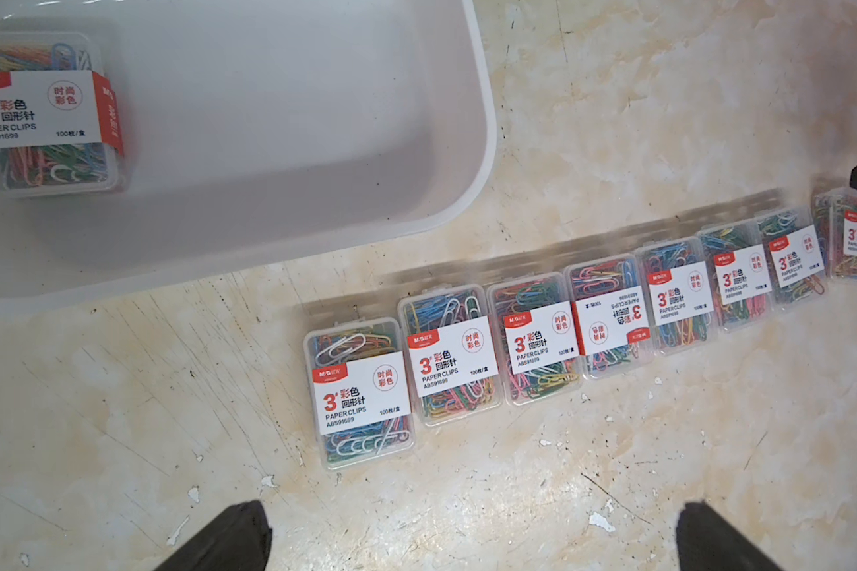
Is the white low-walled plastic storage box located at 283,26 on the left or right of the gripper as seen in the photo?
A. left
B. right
A. left
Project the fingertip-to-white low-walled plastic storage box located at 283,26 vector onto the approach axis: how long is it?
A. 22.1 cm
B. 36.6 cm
A. 22.1 cm
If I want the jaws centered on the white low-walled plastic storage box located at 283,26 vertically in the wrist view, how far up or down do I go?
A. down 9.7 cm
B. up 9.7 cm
B. up 9.7 cm
